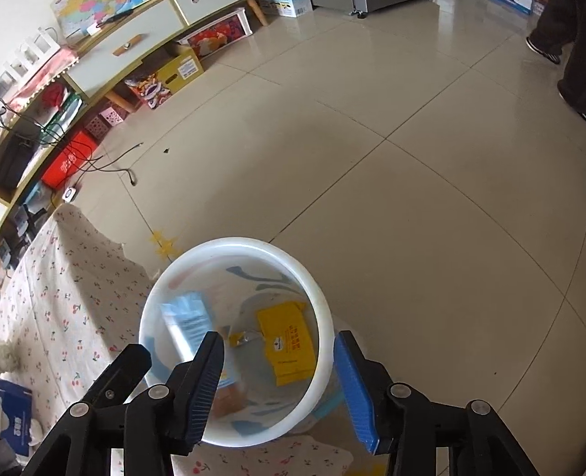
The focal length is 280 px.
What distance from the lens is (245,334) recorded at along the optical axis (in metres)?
0.374

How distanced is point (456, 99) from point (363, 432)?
0.917m

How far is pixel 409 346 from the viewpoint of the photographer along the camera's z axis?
0.454m

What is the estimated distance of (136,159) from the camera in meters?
0.827

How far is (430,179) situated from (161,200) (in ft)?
2.254

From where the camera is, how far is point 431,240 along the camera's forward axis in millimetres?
527

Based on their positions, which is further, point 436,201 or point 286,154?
point 286,154

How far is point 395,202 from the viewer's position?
1.892 feet

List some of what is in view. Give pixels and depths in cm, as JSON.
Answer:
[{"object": "flat yellow packet", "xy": [289, 343], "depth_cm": 34.7}]

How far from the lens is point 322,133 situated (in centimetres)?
69.5

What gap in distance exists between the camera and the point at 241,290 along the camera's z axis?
35.4cm

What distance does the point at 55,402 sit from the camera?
205 mm

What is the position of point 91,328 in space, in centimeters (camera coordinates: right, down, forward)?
(-22.3, 9.5, 24.1)

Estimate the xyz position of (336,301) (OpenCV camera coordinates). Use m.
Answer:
(0.083, 0.119, 0.515)

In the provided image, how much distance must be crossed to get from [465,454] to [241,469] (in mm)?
262

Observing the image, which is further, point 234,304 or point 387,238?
point 387,238

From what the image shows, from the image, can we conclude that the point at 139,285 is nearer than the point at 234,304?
No

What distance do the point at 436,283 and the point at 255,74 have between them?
0.882 metres
